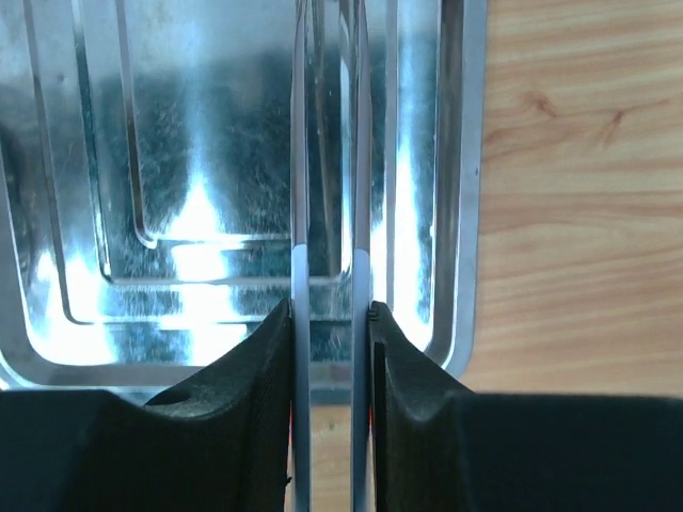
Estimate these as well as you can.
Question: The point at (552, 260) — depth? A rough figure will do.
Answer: 0.24 meters

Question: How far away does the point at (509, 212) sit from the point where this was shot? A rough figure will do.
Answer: 0.23 meters

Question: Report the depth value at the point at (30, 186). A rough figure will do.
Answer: 0.24 meters

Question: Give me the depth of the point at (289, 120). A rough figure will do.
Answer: 0.23 meters

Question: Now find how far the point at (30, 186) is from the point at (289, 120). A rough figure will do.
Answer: 0.14 meters

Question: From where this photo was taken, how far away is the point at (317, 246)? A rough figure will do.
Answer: 0.24 meters

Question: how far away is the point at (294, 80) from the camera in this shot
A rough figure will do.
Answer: 0.22 meters

